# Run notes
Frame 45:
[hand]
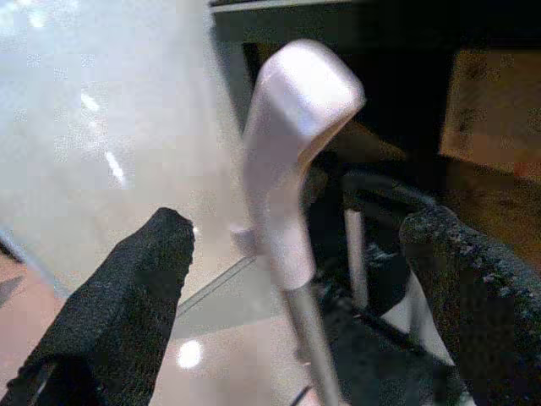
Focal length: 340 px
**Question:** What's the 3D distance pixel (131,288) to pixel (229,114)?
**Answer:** It comes to 79.9 cm.

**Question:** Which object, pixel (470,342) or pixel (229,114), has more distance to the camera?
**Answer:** I'd go with pixel (229,114).

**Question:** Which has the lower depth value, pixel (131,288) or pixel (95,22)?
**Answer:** Pixel (131,288).

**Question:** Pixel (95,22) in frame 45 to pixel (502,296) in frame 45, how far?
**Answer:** About 74.1 cm, straight-line.

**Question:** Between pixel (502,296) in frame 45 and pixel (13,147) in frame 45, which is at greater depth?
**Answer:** The more distant is pixel (13,147) in frame 45.

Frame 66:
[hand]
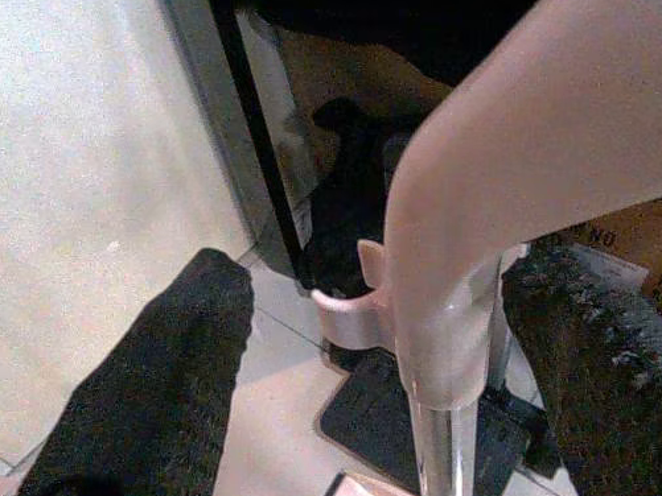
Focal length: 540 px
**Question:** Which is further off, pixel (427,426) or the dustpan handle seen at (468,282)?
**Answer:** Pixel (427,426) is deeper.

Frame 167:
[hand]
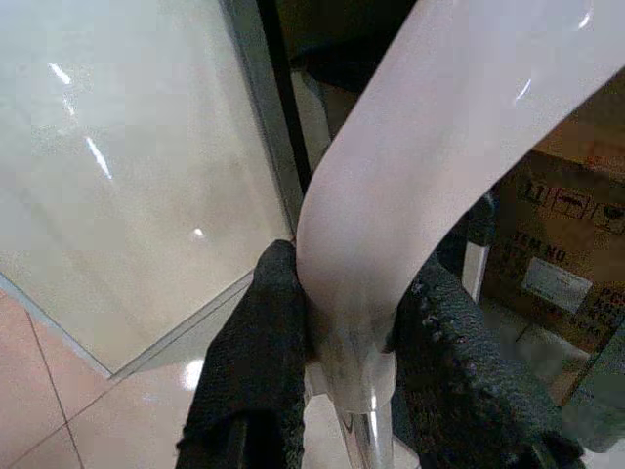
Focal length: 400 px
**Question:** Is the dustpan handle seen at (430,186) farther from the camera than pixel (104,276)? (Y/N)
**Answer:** N

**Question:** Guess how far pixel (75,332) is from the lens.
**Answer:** Approximately 76.9 cm.

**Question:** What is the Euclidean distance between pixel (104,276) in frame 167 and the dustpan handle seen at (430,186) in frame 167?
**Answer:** Just about 82.1 cm.

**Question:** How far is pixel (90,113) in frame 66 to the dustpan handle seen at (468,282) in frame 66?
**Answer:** I get 70.4 cm.

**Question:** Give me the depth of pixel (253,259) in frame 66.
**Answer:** 100.2 cm or so.

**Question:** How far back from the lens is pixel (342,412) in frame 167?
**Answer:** Looks like 10.7 cm.

